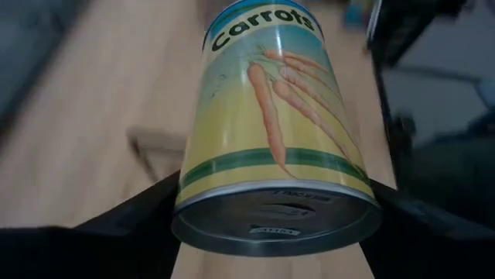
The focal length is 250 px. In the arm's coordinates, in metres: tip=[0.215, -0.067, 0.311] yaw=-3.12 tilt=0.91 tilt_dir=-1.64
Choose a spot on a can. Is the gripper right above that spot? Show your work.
Can: pixel (275, 198)
Where the gripper would land: (272, 185)
Offset right in the image ≈ -0.006 m
Offset up in the image ≈ -0.019 m
Image right, in the arm's axes = (cos(yaw), sin(yaw)) = (cos(-3.12), sin(-3.12)) = (-1.000, -0.022)
Image up, in the arm's axes = (-sin(yaw), cos(yaw)) = (0.022, -1.000)
Move = offset right × image right + offset up × image up = -0.006 × (-1.000, -0.022) + (-0.019) × (0.022, -1.000) = (0.006, 0.019) m
Goal = tip + move = (0.215, -0.067) + (0.006, 0.019) = (0.221, -0.048) m
Distance to move = √(0.006² + 0.019²) = 0.01992 m
Lined up (within 0.02 m)? 0.01992 < 0.02, so yes
